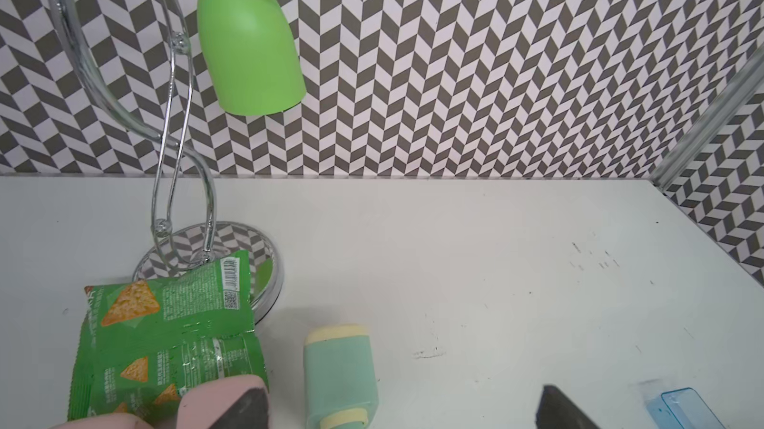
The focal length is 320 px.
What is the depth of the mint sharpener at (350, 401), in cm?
23.4
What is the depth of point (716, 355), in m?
0.423
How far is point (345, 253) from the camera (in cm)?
43.4
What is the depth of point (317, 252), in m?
0.427
